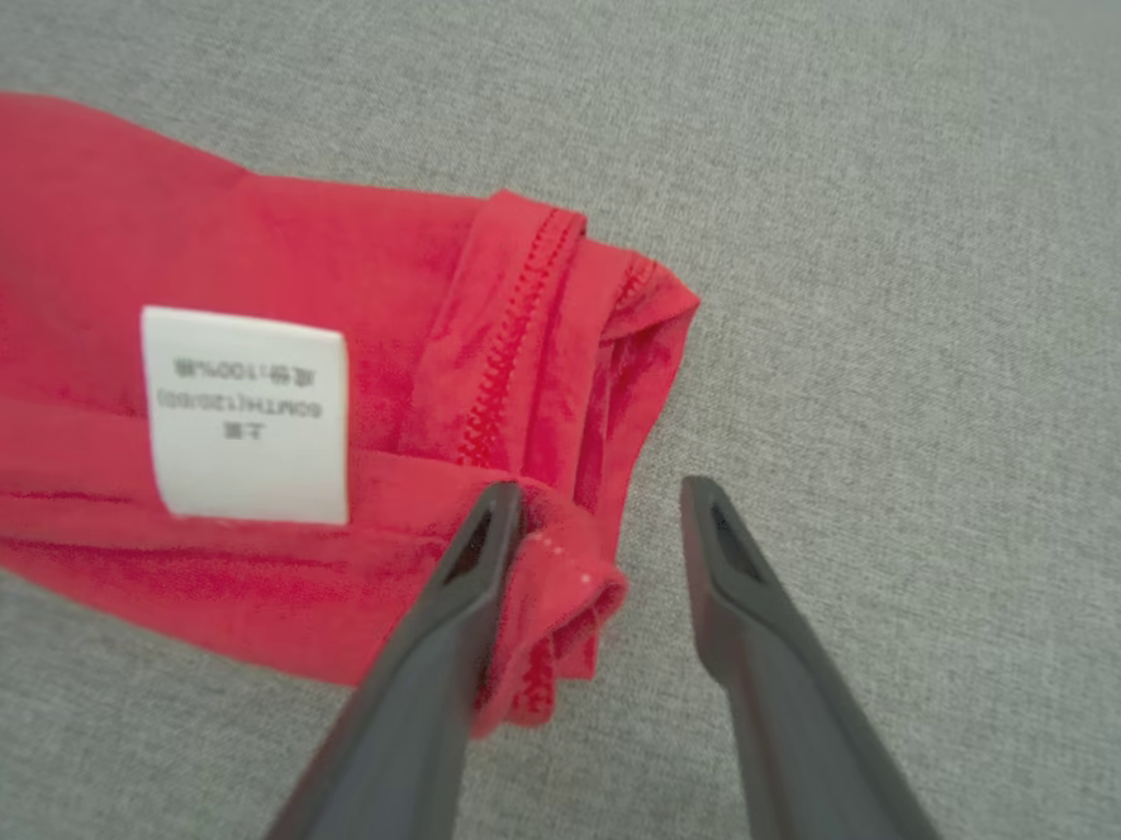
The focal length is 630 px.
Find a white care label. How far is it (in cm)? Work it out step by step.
Position in the image: (247, 416)
Opposite edges: (150, 415), (346, 415)
Size in pixels = 346 - 150 = 196 px
Physical size: about 2.7 cm
Distance = focal length * physical size / size in pixels = 630 * 2.7 / 196 = 8.7 cm
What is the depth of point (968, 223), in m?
0.182
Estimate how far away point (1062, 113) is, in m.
0.211
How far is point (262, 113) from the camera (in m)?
0.161
